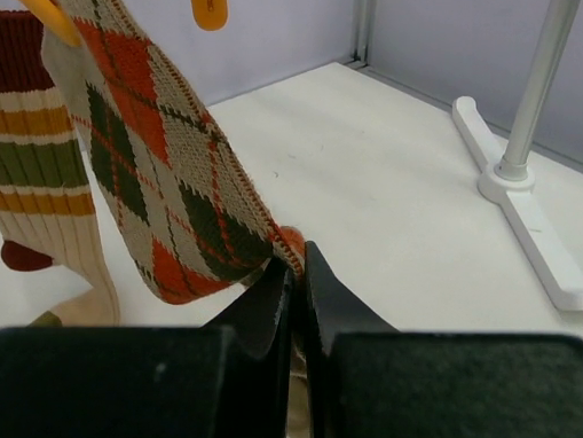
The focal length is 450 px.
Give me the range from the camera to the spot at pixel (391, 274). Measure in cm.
Around 42.0 centimeters.
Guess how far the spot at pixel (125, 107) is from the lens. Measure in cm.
Depth: 13.5 centimeters.
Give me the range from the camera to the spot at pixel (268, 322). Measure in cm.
Estimated at 8.4 centimeters.
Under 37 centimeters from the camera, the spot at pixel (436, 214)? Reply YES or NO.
NO.
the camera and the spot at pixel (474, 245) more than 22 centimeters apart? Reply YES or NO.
YES.
